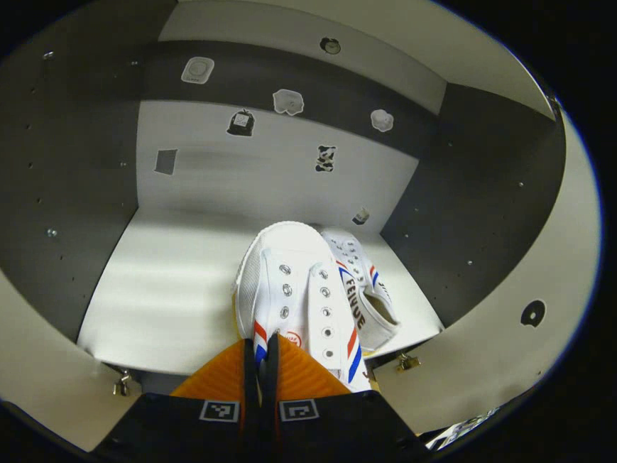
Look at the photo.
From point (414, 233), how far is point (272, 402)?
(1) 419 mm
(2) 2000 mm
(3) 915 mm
(1) 419 mm

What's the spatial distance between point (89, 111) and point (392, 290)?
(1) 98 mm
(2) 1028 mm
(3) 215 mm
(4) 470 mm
(4) 470 mm

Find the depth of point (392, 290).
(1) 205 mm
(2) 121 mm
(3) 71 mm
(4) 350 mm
(4) 350 mm

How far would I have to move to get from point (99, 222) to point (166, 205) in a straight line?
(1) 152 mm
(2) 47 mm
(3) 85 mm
(1) 152 mm

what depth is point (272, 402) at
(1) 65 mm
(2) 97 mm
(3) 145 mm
(1) 65 mm

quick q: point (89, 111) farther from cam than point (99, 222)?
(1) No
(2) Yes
(1) No

